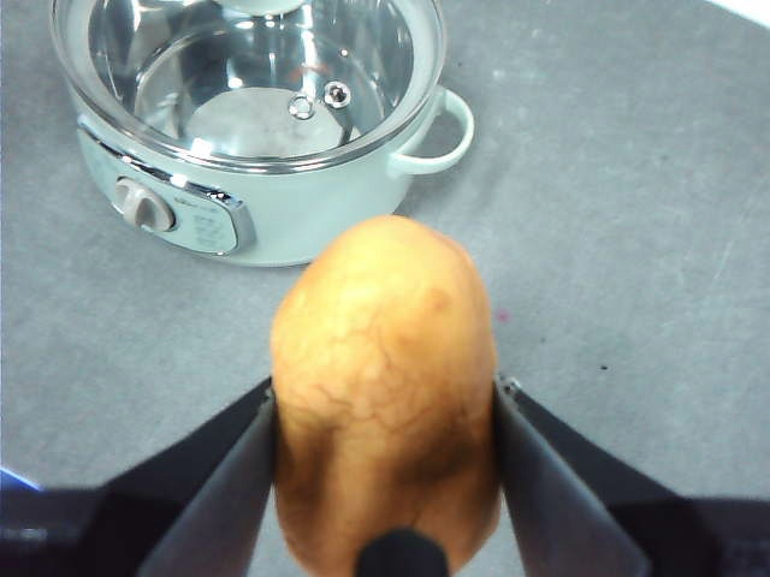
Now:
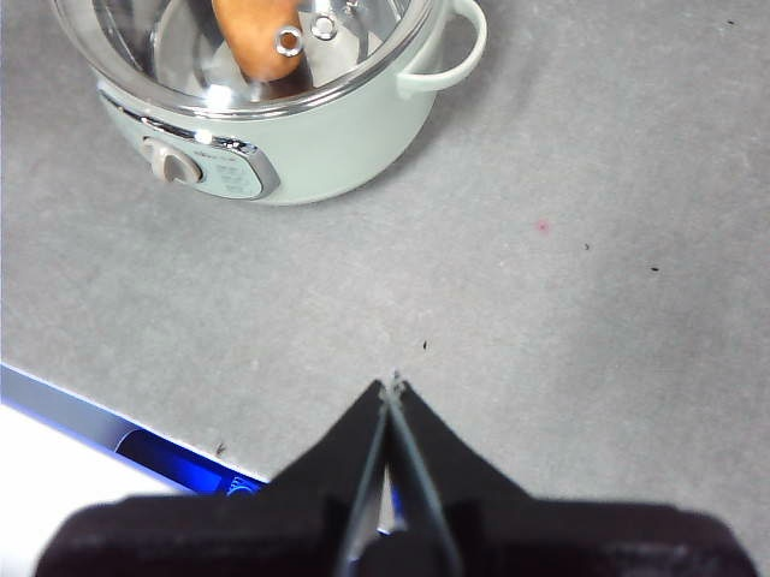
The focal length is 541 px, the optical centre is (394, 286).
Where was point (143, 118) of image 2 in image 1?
[125, 156]
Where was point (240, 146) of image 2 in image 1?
[224, 197]
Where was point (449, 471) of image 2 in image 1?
on the gripper
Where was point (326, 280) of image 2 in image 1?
hidden
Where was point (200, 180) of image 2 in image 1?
[170, 229]
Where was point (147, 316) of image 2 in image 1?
[77, 370]
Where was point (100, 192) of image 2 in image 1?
[45, 232]
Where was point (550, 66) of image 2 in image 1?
[512, 173]
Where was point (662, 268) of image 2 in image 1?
[610, 367]
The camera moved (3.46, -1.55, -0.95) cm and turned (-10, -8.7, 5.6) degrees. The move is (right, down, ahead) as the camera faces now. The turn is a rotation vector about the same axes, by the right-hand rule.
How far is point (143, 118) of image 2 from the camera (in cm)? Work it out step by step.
In image 1: (125, 156)
Lens distortion: small
Without the rotation = (125, 156) rotated by (10, 8.7, -5.6) degrees = (194, 86)
Shift in x = 194 - 143 = 51 px
Pixels from centre = 194 - 394 = -200 px
Depth = (focal length * move right - pixels from centre * move ahead) / shift = (541 * 3.46 - (-200) * (-0.95)) / 51 = (1871.86 - 190) / 51 = 1681.86 / 51 = 33.0 cm
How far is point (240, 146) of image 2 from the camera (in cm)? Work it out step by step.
In image 1: (224, 197)
Lens distortion: small
Without the rotation = (224, 197) rotated by (10, 8.7, -5.6) degrees = (293, 115)
Shift in x = 293 - 240 = 53 px
Pixels from centre = 293 - 394 = -101 px
Depth = (focal length * move right - pixels from centre * move ahead) / shift = (541 * 3.46 - (-101) * (-0.95)) / 53 = (1871.86 - 95.95) / 53 = 1775.91 / 53 = 33.5 cm
